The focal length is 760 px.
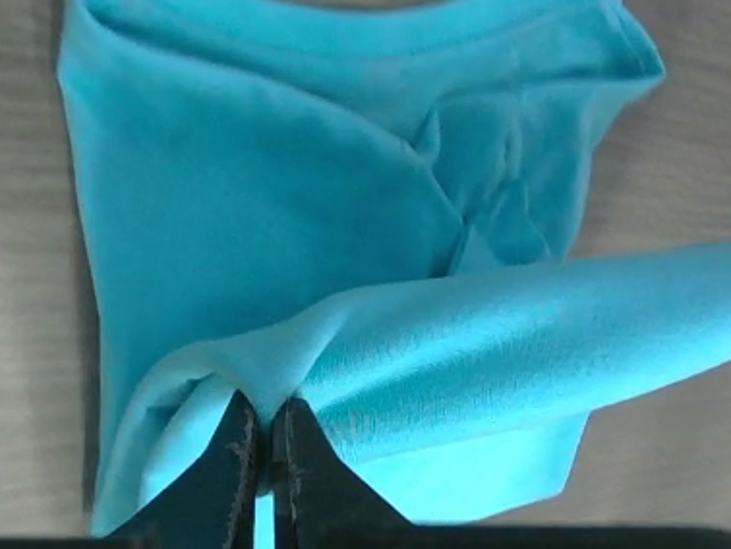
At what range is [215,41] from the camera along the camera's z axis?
21.8cm

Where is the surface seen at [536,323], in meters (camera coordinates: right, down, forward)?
(0.041, 0.012, 0.189)

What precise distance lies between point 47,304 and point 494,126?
0.169 metres

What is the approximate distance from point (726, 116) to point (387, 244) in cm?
19.9

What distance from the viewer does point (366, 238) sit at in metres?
0.272

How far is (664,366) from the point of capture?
0.198 m

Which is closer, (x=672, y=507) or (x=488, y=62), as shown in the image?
(x=488, y=62)

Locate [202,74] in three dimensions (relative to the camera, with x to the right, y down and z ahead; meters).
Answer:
(-0.047, -0.057, 0.216)

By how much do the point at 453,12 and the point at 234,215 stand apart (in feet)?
0.329

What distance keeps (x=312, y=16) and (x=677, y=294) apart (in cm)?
13.1

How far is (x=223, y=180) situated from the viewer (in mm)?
236

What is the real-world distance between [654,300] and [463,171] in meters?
0.101

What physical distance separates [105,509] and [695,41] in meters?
0.303

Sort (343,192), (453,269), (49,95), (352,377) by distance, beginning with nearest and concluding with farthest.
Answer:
(352,377) → (49,95) → (343,192) → (453,269)

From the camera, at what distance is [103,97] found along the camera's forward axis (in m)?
0.205

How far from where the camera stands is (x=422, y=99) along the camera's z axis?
26.8cm

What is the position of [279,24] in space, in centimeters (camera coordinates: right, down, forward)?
(-2.6, -7.5, 22.8)

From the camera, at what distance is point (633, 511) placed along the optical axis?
1.683 feet

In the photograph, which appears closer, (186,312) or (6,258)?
(6,258)

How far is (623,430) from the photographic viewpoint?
0.456m

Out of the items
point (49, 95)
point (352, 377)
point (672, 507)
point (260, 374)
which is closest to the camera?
point (260, 374)

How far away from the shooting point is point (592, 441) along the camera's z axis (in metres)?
0.443

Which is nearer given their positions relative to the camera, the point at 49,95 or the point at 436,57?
the point at 49,95
